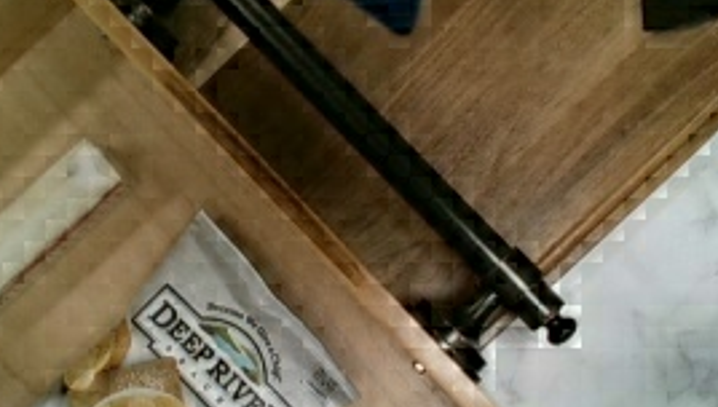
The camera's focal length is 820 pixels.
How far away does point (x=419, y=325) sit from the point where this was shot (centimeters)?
Point (x=419, y=325) sits about 36.8 cm away.
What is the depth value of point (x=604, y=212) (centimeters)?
46.0 cm, roughly.
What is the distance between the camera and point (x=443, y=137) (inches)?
Maybe 18.5 in.
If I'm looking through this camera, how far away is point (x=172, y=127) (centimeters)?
Approximately 46.7 cm.
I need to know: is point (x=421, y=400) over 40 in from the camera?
no
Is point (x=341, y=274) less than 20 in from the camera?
yes
